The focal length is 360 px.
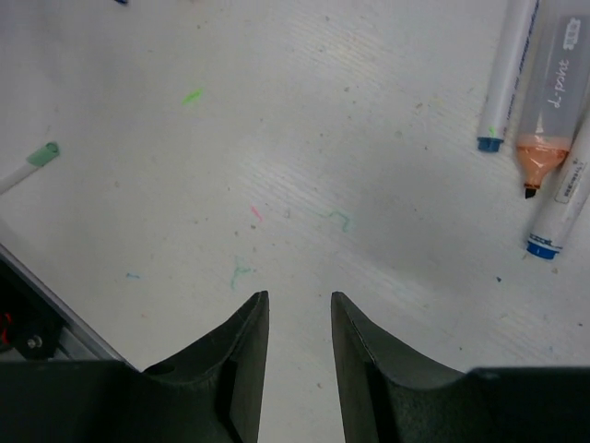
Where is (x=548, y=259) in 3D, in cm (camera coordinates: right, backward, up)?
(13.2, -19.2, -1.7)

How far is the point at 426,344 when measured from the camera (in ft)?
0.738

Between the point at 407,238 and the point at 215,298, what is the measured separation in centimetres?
15.4

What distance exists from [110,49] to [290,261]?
0.726 feet

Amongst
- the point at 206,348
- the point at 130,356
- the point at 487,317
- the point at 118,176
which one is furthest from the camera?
the point at 130,356

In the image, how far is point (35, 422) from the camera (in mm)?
35

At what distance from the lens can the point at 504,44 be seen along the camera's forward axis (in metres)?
0.180

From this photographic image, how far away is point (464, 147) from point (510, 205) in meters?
0.040

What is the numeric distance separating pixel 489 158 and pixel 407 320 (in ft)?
0.352

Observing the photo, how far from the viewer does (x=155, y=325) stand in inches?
12.40

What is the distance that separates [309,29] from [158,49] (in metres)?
0.121

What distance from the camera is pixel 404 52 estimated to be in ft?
0.666

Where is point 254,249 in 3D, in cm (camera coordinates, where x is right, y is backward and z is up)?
(-3.4, -26.2, -1.6)

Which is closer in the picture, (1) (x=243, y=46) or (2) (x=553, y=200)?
(2) (x=553, y=200)

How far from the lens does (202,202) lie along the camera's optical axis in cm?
27.3

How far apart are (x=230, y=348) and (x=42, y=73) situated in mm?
354

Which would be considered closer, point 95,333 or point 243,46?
point 243,46

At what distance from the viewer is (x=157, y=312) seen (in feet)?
1.021

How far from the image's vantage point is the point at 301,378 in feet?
0.870

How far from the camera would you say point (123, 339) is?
1.098 ft

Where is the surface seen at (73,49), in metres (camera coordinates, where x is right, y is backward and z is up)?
(-0.191, -0.299, 0.148)

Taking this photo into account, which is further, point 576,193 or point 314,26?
point 314,26

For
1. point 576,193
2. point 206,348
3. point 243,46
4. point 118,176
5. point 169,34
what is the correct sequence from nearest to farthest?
point 206,348 → point 576,193 → point 243,46 → point 169,34 → point 118,176
